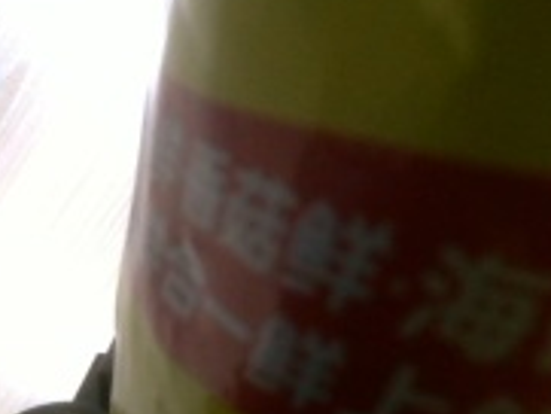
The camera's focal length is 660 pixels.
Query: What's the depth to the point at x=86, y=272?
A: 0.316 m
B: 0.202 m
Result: A
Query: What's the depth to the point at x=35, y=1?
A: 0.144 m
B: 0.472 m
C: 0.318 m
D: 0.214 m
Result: D
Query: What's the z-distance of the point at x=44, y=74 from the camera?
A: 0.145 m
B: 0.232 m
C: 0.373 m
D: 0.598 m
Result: B
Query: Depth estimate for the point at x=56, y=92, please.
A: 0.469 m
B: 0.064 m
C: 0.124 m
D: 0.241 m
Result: D
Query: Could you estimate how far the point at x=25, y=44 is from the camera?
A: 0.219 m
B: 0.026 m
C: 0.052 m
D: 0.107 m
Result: A
